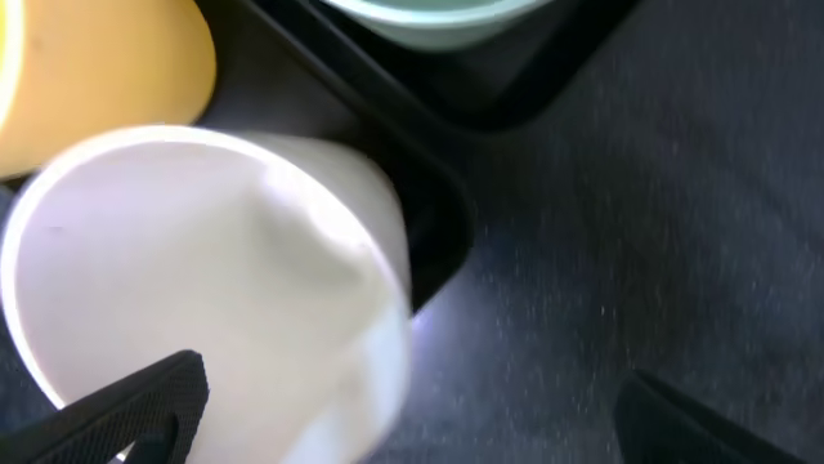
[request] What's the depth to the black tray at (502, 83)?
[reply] Maybe 0.147 meters.
